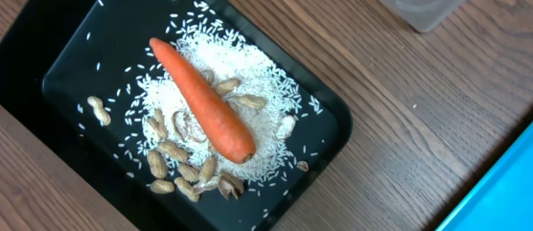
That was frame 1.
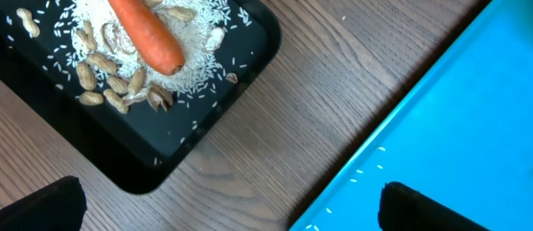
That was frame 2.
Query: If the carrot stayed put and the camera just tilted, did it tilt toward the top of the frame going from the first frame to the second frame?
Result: no
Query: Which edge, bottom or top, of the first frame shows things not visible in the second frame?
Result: top
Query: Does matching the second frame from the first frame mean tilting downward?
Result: yes
